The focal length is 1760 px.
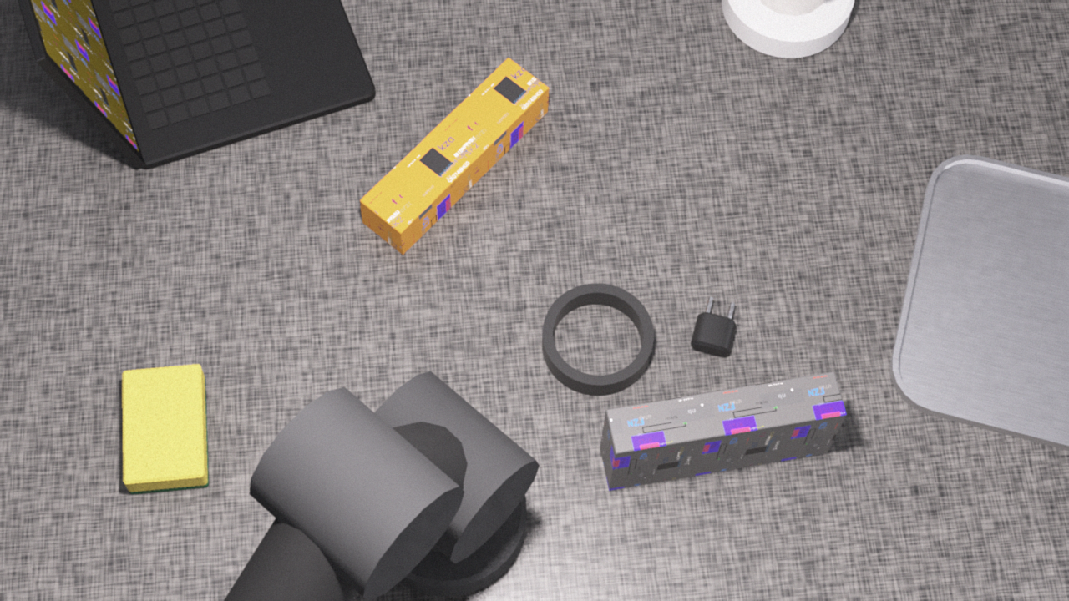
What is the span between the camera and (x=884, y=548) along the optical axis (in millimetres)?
1422

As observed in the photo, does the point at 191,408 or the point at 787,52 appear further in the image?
the point at 787,52

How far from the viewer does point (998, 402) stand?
1475 mm

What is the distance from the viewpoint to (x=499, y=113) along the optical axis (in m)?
1.539

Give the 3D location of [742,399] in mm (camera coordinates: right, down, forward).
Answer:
(164, 78, 1379)

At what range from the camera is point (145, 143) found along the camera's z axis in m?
1.555

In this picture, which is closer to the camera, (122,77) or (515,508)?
(515,508)

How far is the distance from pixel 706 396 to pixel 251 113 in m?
0.495

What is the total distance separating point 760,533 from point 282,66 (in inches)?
23.55

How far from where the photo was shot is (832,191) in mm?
1562

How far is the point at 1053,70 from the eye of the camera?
1.620 metres

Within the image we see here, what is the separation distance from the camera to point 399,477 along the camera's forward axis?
1136mm

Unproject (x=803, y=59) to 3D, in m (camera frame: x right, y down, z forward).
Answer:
(0.247, -0.222, 1.620)

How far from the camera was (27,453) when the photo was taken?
56.78 inches

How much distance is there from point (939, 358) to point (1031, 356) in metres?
0.080

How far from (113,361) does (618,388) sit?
425 mm
